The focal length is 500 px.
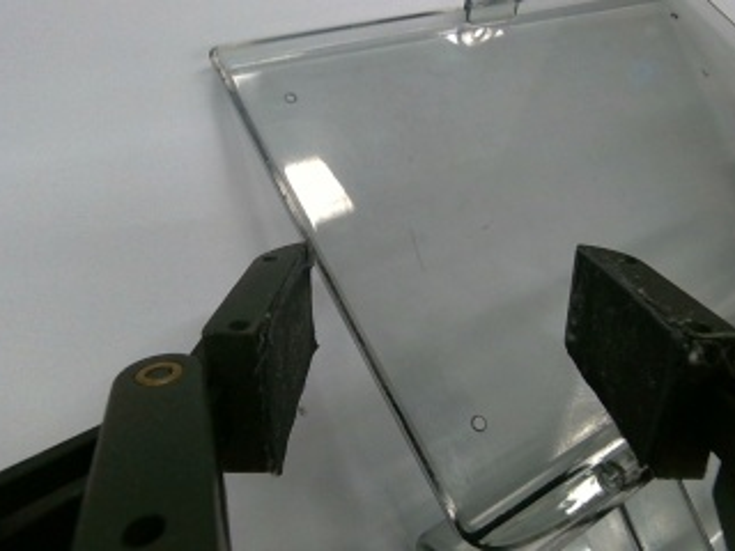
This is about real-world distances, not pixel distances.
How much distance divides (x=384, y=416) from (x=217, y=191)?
0.227ft

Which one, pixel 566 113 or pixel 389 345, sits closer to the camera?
pixel 389 345

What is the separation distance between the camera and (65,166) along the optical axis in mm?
116

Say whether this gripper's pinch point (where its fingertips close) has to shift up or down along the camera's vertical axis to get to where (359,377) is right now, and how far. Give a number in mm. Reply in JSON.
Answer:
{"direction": "down", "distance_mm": 23}

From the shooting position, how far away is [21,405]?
0.10 m

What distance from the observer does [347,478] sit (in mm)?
117

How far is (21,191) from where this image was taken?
0.11 meters

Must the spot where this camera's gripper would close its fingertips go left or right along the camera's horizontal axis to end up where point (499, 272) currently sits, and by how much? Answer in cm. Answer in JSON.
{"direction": "right", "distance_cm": 2.3}

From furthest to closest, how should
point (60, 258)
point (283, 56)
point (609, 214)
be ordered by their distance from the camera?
1. point (609, 214)
2. point (283, 56)
3. point (60, 258)

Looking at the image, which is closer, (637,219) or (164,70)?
(164,70)

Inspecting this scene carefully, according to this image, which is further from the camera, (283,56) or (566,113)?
(566,113)

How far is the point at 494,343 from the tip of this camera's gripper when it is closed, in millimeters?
37

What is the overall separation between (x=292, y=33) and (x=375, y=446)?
0.376 ft

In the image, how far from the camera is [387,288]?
0.13 metres

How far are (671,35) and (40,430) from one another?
249mm

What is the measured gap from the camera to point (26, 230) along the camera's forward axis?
4.35 inches

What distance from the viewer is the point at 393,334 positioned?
0.13m

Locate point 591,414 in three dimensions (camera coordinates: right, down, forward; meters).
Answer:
(0.063, 0.039, 0.136)

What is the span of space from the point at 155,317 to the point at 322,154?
5.9 centimetres

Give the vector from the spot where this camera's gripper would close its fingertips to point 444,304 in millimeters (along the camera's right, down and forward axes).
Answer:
(6, 6, 25)

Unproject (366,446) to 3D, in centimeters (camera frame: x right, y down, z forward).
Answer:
(0.0, 4.1, 12.0)

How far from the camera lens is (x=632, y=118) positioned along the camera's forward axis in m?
0.18

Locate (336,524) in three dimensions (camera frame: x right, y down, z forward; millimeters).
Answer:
(-7, 57, 114)

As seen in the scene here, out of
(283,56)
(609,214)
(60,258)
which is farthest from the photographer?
(609,214)

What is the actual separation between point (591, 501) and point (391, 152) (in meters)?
0.10

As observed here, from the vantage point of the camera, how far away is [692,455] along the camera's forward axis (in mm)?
64

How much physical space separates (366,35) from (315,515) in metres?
0.13
